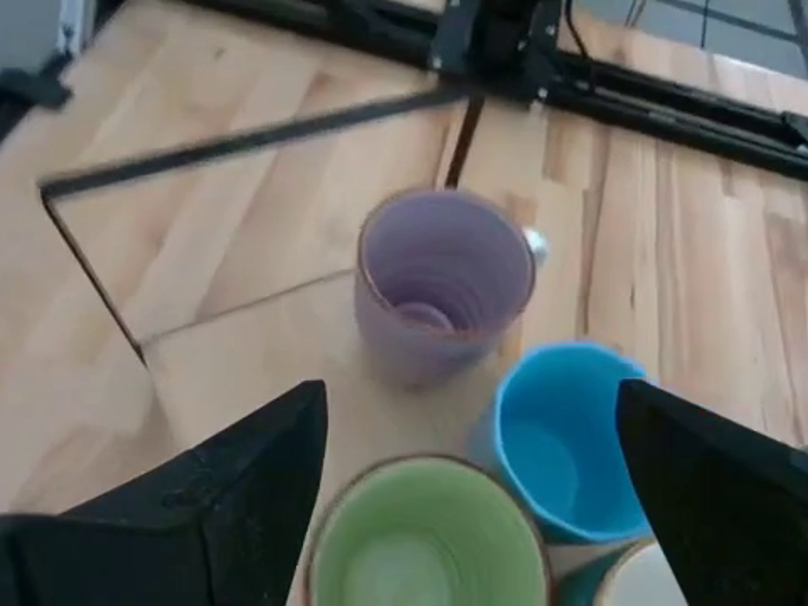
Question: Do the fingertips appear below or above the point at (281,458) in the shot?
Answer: Above

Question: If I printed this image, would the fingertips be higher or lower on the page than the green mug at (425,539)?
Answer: Higher

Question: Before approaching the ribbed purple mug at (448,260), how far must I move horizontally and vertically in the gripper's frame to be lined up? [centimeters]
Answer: 0.1 centimeters to the right, then 3.1 centimeters down

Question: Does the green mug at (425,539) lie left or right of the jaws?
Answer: Left

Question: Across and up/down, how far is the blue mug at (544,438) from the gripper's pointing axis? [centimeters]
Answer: 6.0 centimeters to the right, then 13.4 centimeters down

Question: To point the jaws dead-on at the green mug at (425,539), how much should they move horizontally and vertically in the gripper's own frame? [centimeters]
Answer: 1.2 centimeters to the left, then 15.8 centimeters down

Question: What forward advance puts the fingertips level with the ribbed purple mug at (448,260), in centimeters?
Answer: ~21.1 centimeters

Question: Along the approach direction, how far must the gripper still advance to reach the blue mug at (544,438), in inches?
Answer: ~7.2 inches

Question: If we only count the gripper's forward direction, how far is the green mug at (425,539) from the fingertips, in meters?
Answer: ~0.128 meters

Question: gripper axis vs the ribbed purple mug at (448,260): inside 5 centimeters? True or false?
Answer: True

